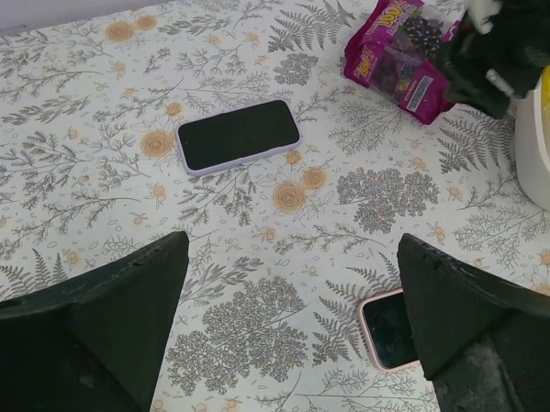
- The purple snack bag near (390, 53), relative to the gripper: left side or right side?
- Right.
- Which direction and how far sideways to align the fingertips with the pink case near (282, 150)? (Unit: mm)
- 16 mm to the left.
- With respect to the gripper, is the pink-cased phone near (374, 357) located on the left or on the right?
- Right.
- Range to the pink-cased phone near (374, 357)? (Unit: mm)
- 375 mm.
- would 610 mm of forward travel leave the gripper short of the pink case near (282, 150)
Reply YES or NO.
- NO.
